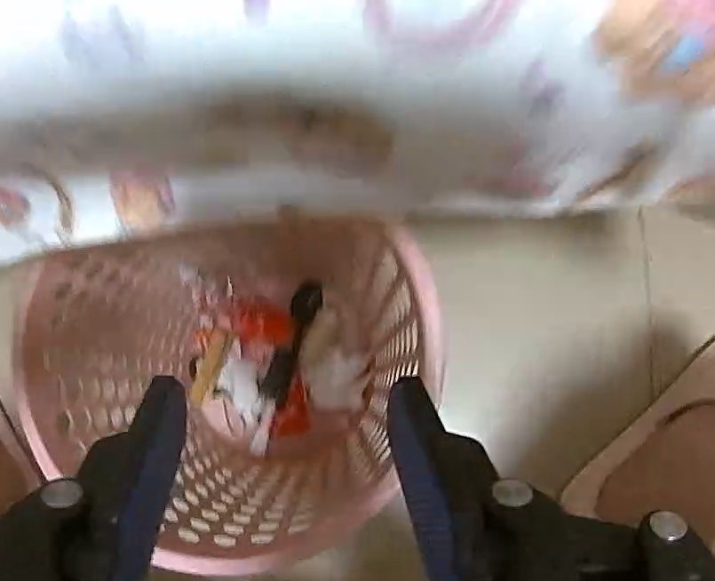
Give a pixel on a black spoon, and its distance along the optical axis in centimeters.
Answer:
(303, 316), 47.9 centimeters

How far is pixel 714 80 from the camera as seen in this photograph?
2.81 inches

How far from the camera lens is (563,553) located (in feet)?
0.229

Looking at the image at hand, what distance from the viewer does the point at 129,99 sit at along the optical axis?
8.1cm

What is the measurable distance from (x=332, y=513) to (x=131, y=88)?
9.61 inches

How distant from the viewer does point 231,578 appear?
1.474 feet

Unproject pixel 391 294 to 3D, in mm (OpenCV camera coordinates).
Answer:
(21, 3, 333)

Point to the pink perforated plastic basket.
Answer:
(407,362)

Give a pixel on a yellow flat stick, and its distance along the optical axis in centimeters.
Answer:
[210, 362], 47.1 centimeters

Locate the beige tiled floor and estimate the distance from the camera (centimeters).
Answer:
(559, 325), 47.2 centimeters

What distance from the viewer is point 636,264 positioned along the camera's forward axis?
0.478 metres

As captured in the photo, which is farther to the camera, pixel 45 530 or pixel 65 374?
pixel 65 374

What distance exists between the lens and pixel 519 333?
1.550 ft

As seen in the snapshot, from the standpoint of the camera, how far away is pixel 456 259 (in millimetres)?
484

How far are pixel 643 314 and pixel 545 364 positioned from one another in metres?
0.113

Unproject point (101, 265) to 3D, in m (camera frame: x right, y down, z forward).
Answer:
(-0.170, -0.015, 0.335)

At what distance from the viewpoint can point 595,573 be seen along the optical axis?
71mm

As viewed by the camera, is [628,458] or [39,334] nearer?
[39,334]

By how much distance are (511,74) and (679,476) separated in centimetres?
41.6

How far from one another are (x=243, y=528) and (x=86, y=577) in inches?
10.10

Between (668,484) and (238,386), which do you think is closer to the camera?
(668,484)
